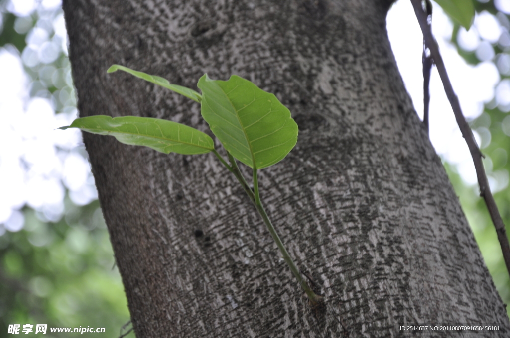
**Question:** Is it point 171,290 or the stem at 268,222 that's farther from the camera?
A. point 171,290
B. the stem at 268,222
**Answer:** A. point 171,290

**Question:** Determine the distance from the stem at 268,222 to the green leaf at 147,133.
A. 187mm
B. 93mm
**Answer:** B. 93mm

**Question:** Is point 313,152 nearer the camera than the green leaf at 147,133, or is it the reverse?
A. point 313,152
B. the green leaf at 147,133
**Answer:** B. the green leaf at 147,133

